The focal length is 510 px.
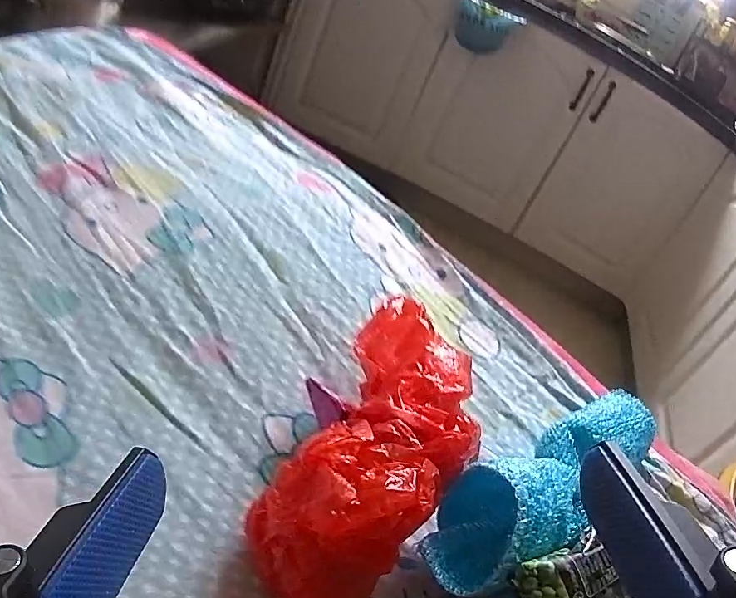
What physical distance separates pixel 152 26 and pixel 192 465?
108.3 centimetres

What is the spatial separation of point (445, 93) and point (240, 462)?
1.302m

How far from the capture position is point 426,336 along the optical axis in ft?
0.676

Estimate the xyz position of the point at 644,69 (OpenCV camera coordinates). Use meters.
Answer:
(0.709, -0.597, 1.086)

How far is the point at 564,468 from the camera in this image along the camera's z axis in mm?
184

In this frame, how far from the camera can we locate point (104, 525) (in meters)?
0.079

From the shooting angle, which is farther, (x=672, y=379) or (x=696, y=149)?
(x=696, y=149)

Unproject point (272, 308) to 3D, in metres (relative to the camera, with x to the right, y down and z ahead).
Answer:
(-0.047, 0.005, 0.251)

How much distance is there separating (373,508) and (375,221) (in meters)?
0.234

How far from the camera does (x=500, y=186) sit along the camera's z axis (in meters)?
1.409

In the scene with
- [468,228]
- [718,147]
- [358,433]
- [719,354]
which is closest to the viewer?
[358,433]

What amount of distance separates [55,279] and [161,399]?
85mm

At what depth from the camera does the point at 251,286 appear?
0.255 m

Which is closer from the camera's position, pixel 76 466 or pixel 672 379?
pixel 76 466

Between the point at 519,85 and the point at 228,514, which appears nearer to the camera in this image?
the point at 228,514

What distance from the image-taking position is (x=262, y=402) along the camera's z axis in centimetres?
21.2

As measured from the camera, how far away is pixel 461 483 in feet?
0.569

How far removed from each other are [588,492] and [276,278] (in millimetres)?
197

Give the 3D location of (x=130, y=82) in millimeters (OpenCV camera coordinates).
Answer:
(-202, -186, 376)

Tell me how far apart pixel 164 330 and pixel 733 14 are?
2.039 m

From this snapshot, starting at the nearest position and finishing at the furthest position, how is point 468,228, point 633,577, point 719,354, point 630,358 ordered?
point 633,577, point 719,354, point 630,358, point 468,228

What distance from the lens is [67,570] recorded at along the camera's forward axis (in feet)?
0.210

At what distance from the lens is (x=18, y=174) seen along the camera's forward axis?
0.825 ft
